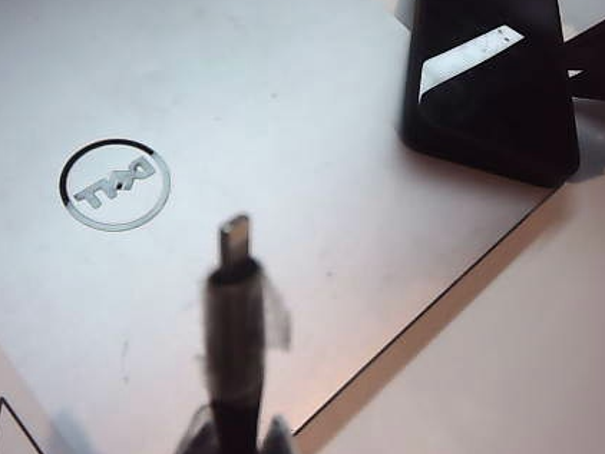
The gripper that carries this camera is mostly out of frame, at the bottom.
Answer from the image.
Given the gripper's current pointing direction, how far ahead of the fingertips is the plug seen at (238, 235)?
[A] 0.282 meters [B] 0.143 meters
[B]
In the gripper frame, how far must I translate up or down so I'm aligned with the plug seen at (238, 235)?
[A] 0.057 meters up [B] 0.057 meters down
[B]
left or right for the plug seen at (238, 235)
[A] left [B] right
[A]
